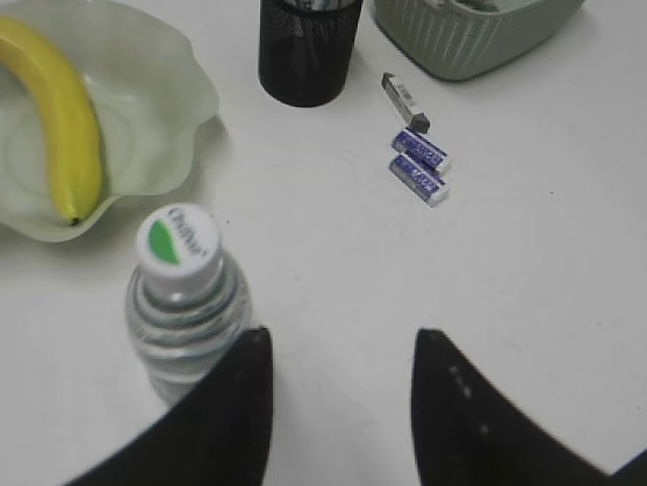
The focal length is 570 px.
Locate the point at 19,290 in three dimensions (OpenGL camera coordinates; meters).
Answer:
(-0.194, -0.030, -0.372)

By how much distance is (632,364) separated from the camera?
39.7 cm

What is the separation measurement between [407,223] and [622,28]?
349mm

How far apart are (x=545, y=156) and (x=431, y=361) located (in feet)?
1.39

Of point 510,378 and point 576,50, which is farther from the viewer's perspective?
point 576,50

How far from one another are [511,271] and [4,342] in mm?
341

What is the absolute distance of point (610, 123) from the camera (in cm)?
50.7

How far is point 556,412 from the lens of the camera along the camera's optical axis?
375mm

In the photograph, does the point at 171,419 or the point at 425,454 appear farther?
the point at 425,454

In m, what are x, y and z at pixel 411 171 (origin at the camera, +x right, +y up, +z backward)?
(0.069, 0.056, -0.443)

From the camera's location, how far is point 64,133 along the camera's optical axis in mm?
388

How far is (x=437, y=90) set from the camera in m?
0.50

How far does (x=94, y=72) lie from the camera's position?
1.507ft

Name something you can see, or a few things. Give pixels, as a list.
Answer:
- water bottle (180, 301)

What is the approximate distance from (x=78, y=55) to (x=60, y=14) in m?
0.03

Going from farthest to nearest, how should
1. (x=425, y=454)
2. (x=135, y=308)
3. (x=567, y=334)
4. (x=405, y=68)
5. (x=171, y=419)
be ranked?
(x=405, y=68), (x=567, y=334), (x=135, y=308), (x=425, y=454), (x=171, y=419)

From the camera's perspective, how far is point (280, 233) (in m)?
0.41

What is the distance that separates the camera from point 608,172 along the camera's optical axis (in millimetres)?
479
